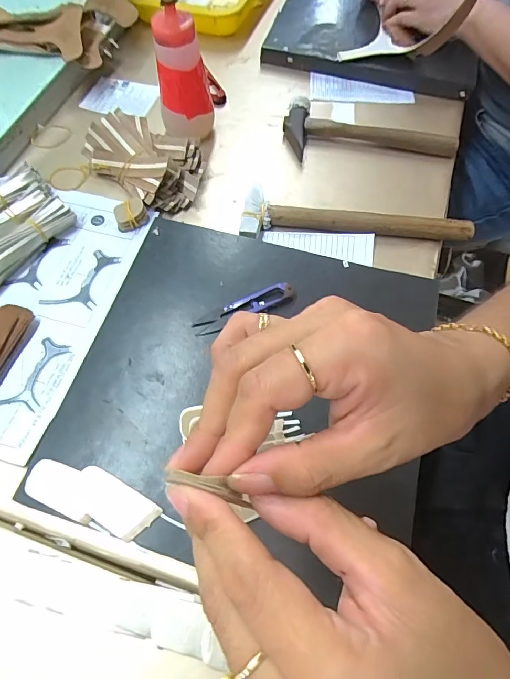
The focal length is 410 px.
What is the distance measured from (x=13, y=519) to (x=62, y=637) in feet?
0.324

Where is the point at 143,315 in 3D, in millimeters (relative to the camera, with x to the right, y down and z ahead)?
(-106, -23, 387)

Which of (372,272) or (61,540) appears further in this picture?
(372,272)

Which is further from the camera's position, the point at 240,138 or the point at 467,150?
the point at 467,150

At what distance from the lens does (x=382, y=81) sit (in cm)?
56.6

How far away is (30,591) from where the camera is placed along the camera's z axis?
0.304m

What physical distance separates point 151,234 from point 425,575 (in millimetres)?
389

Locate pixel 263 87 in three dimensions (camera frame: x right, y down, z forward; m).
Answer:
(0.011, -0.357, 0.574)

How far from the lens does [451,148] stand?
0.504 meters

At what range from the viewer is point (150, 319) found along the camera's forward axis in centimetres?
38.6

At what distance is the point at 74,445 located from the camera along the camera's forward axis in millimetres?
335

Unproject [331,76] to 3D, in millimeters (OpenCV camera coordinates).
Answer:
(108, -374, 576)

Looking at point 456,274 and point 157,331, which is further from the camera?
point 456,274

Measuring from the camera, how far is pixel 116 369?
0.364 meters

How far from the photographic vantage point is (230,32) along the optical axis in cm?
61.7

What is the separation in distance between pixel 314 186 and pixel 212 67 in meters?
0.265

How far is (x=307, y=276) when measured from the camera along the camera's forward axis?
40.7 cm

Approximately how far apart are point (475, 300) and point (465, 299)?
32 millimetres

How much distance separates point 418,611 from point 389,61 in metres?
0.641

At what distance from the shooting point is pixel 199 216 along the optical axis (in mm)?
472

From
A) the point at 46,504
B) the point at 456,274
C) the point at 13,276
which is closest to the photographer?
the point at 46,504

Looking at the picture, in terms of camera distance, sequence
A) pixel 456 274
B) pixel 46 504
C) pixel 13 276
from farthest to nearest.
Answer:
1. pixel 456 274
2. pixel 13 276
3. pixel 46 504

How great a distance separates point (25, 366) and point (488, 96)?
701mm
